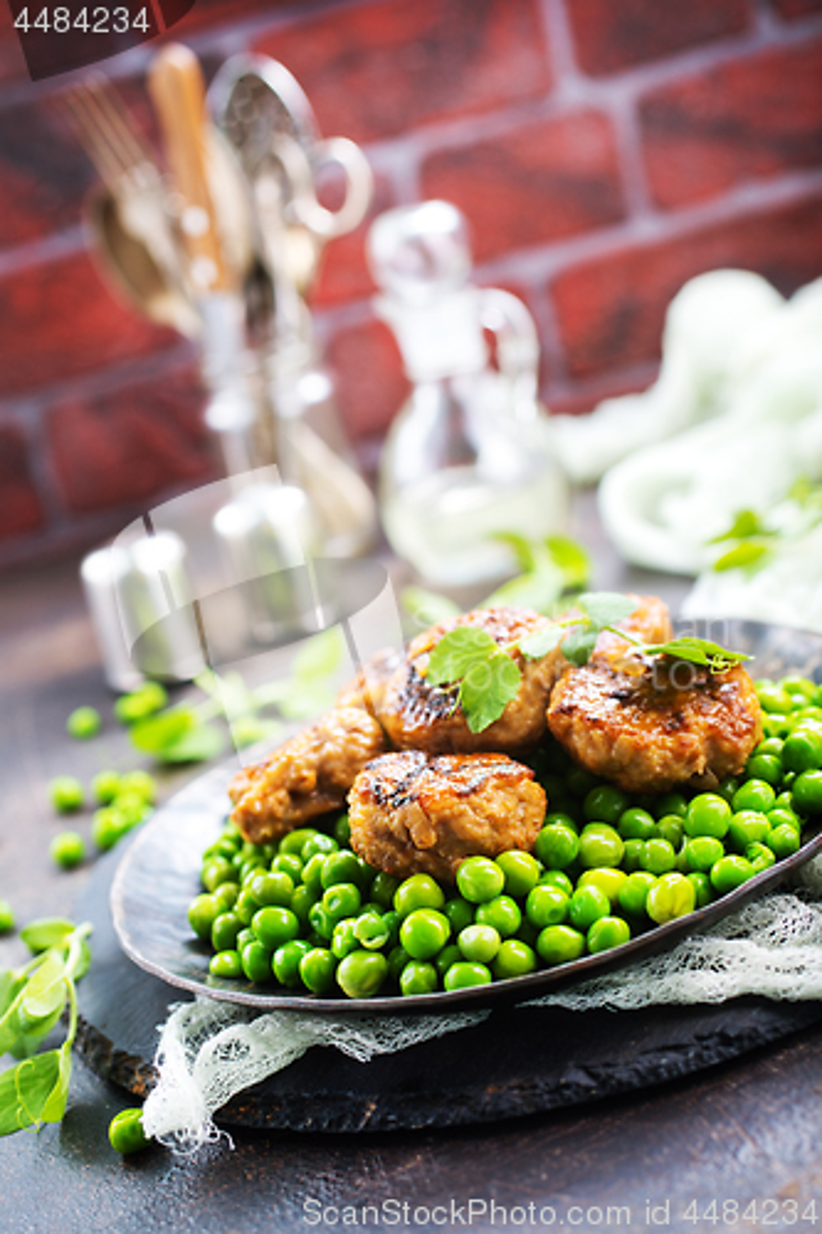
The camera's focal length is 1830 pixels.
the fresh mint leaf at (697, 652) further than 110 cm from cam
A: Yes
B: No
B

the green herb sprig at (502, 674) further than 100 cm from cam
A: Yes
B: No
B

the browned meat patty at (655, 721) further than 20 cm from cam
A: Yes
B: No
A

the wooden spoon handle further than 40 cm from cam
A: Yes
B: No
A

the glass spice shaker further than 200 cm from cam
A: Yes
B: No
B

